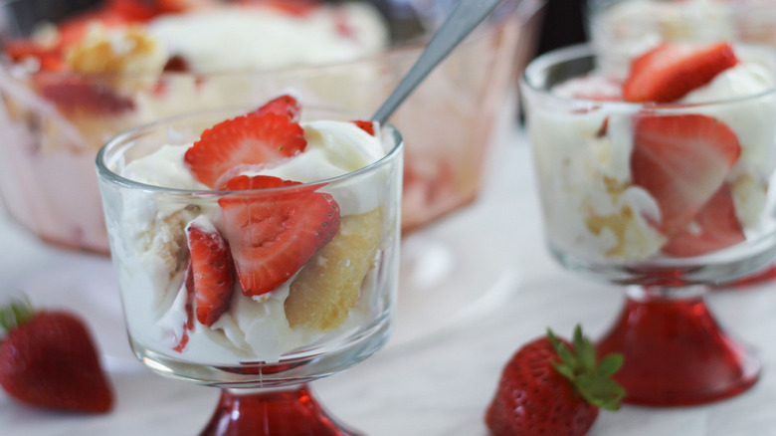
<question>Quick check: width of the red glass pedestal base at (676, 351)? (in mm)</question>
<answer>roughly 51 mm</answer>
<question>Quick one: is the sliced strawberry at (275, 229) under 40 mm wide?</question>
<answer>yes</answer>
<question>Looking at the footed glass dessert bowl at (255, 254), how wide is it? (in mm)</question>
<answer>roughly 89 mm</answer>
<question>Nearer to camera: the red glass pedestal base at (676, 351), or the footed glass dessert bowl at (255, 254)?</question>
<answer>the footed glass dessert bowl</answer>
<question>Along whichever side is longest, how long is the glass rim at (220, 192)? (in mm)</question>
<answer>roughly 87 mm</answer>
